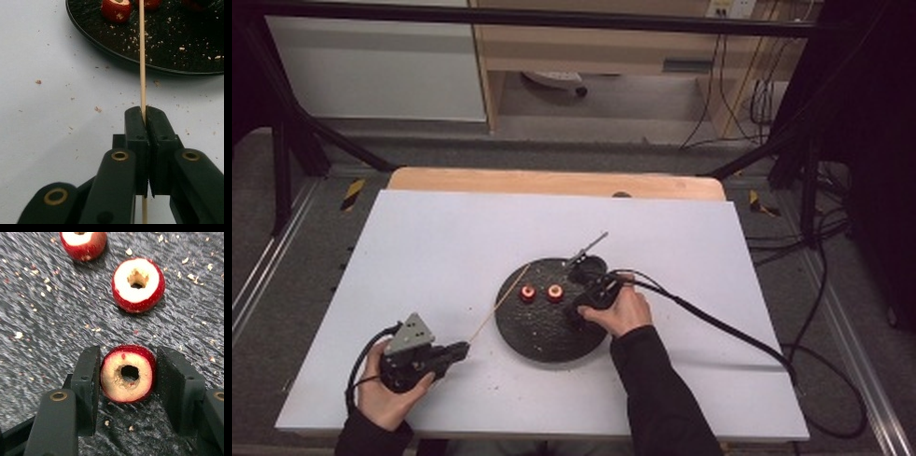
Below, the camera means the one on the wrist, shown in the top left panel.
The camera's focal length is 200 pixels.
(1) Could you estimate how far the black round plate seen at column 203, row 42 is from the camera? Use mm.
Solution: Along the camera's viewing axis, the black round plate seen at column 203, row 42 is 198 mm out.
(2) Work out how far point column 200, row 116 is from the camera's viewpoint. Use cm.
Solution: The range from the camera to point column 200, row 116 is 15.8 cm.
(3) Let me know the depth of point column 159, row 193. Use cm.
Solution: Point column 159, row 193 has a depth from the camera of 7.8 cm.
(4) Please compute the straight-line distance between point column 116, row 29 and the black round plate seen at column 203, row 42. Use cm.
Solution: A straight line from point column 116, row 29 to the black round plate seen at column 203, row 42 would be 8.7 cm long.
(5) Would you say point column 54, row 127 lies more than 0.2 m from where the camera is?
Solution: no
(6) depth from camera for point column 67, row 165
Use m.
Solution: From the lens, point column 67, row 165 is about 0.129 m away.
